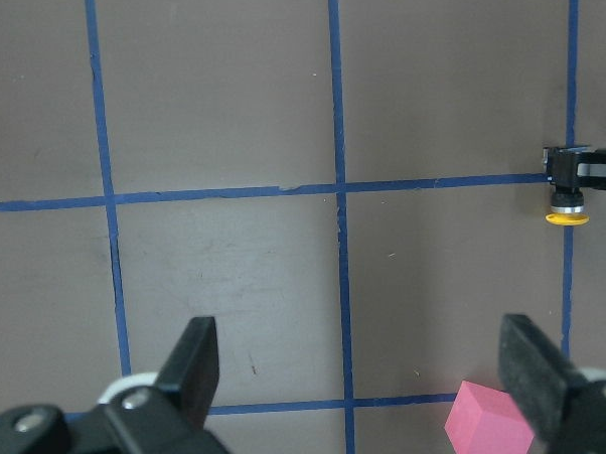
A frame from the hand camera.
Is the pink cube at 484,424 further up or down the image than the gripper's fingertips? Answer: The pink cube at 484,424 is further down in the image.
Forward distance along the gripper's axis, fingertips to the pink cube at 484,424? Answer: 25.7 cm in the pointing direction.
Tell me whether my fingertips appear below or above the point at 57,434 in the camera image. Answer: In the camera image, the fingertips are above the point at 57,434.
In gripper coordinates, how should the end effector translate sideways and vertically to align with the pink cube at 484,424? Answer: You'd move 13.7 cm to the right and 22.4 cm down.
